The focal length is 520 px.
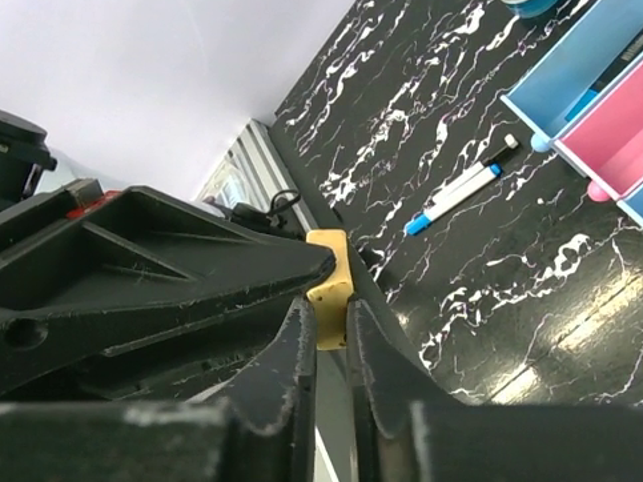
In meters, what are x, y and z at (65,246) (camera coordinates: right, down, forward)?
(-0.077, 0.002, 0.160)

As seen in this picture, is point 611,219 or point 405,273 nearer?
point 611,219

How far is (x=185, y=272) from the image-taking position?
15.0cm

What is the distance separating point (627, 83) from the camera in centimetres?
38.9

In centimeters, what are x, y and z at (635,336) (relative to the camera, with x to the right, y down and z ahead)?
(24.9, 7.5, 40.1)

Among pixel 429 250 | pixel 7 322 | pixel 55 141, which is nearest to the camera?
pixel 7 322

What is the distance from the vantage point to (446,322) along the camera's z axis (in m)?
0.531

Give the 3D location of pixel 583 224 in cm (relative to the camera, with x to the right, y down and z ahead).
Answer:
(23.4, -1.5, 45.4)

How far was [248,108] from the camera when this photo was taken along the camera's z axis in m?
0.905

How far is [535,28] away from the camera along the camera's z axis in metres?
0.543

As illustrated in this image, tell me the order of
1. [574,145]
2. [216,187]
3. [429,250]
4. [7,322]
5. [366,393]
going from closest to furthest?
[366,393] < [7,322] < [574,145] < [429,250] < [216,187]

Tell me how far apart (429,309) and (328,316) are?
1.396 ft

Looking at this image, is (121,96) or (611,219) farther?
(121,96)

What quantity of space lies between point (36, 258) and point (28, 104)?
74.0 centimetres

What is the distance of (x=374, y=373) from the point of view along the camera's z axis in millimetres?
90

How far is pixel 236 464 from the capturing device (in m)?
0.047

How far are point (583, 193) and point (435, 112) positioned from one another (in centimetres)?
21.5

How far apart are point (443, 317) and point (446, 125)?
0.732 feet

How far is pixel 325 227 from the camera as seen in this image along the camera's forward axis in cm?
70.7

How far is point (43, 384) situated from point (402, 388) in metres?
0.126

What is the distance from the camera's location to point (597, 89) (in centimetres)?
45.4

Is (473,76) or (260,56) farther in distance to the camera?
(260,56)

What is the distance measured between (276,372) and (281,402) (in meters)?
0.015
